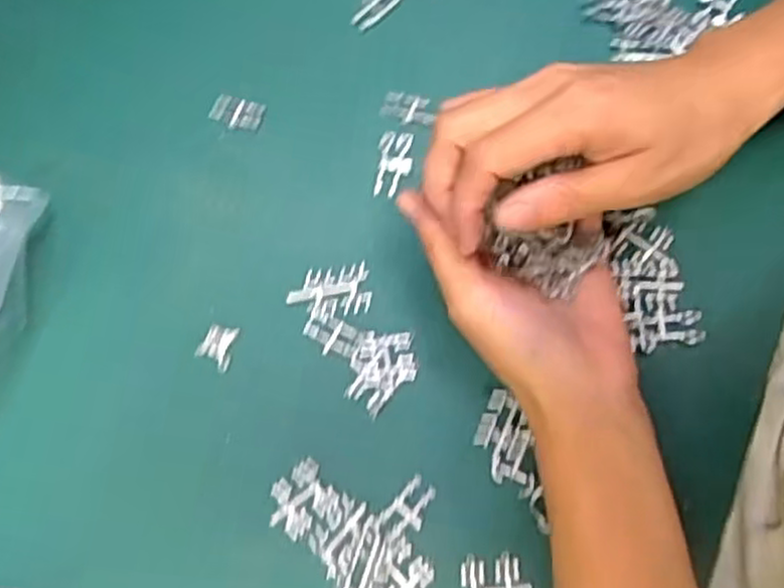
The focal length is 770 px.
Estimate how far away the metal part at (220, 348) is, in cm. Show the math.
Edge pixels: (233, 328), (218, 372)
True span ≈ 2.3 cm
Apparent span = √((233 - 218)² + (372 - 328)²) = 46 px
Distance = focal length × true span / apparent span = 770 × 2.3 / 46 = 38.5 cm
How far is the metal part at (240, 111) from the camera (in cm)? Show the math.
Edge pixels: (211, 106), (262, 122)
True span ≈ 2.9 cm
Apparent span = √((262 - 211)² + (122 - 106)²) = 53 px
Distance = focal length × true span / apparent span = 770 × 2.9 / 53 = 42.1 cm
